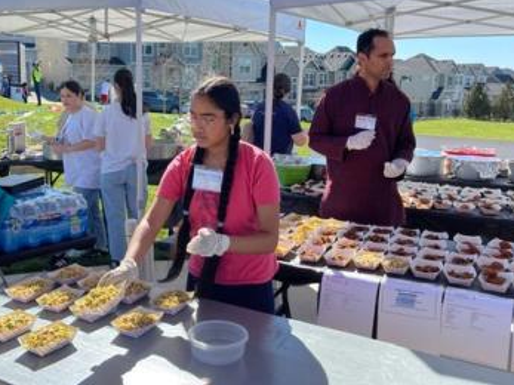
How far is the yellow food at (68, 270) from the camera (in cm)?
214.8
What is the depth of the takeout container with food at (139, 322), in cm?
169.6
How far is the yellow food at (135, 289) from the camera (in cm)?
195.6
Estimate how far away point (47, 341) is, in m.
1.59
